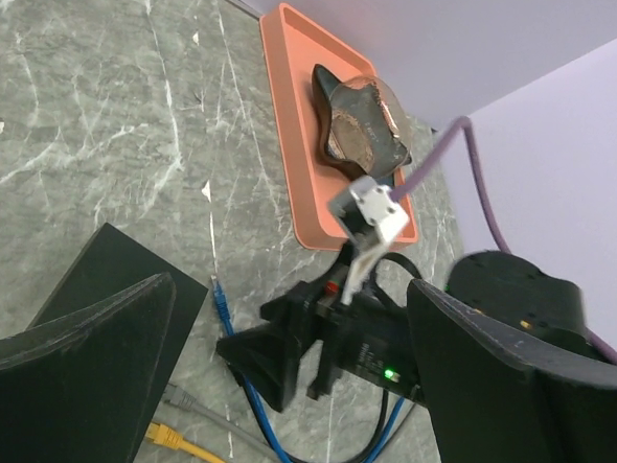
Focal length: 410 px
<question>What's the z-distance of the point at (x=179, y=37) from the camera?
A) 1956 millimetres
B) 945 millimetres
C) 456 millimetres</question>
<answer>C</answer>
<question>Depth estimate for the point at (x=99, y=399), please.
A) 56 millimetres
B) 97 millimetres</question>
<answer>B</answer>
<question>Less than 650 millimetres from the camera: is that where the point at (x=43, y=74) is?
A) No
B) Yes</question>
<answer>B</answer>
